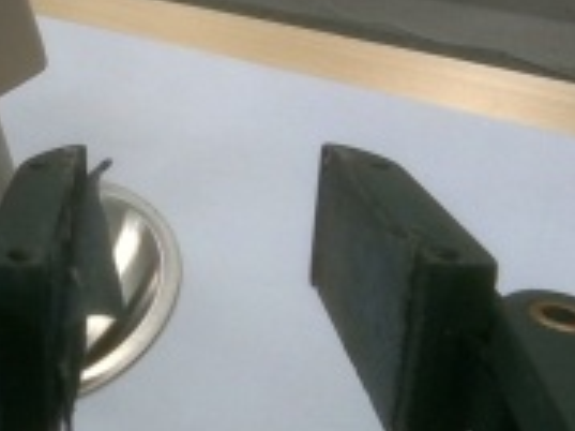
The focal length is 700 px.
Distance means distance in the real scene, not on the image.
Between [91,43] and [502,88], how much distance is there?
0.923ft

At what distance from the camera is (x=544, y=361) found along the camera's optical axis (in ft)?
0.227

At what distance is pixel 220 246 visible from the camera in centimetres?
35.7

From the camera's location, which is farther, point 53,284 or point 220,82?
point 220,82

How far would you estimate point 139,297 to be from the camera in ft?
1.067

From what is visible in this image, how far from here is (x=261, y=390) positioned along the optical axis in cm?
30.0

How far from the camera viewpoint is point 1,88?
0.982ft

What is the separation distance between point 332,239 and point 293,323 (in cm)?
23.0

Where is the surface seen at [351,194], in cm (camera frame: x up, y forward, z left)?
(0.3, 9.4, -0.8)

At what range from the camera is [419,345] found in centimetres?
8.0

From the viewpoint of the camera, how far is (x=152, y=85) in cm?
45.5

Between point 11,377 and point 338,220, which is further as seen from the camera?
point 338,220

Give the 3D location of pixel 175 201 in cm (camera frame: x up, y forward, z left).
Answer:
(0.8, 37.9, 6.2)

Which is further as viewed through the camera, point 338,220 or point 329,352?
point 329,352

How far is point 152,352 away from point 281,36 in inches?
11.72

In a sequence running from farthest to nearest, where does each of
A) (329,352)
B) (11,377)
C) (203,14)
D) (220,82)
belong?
(203,14), (220,82), (329,352), (11,377)

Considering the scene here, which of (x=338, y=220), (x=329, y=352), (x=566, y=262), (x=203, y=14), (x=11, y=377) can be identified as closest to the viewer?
(x=11, y=377)

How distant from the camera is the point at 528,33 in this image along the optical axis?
1667 millimetres

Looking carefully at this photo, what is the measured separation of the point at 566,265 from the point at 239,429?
17.3cm

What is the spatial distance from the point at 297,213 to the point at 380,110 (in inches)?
4.05

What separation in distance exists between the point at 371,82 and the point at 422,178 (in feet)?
0.368

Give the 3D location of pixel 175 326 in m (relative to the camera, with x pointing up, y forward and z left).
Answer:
(-0.051, 0.320, 0.052)

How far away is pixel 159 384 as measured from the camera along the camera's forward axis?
0.299 meters
